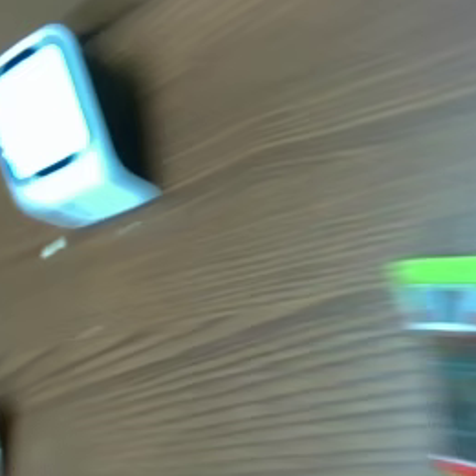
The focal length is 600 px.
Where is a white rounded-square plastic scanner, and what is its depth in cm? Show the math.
Pixel: (72, 182)
Edge pixels: (8, 50), (99, 221)
Size in pixels = √((99 - 8)² + (221 - 50)²) = 194 px
Real size ≈ 14.0 cm
Depth = focal length · real size / size in pixels = 600 · 14.0 / 194 = 43.3 cm
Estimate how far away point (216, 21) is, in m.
0.42
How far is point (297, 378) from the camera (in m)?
0.36
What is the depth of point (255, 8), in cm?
40.3
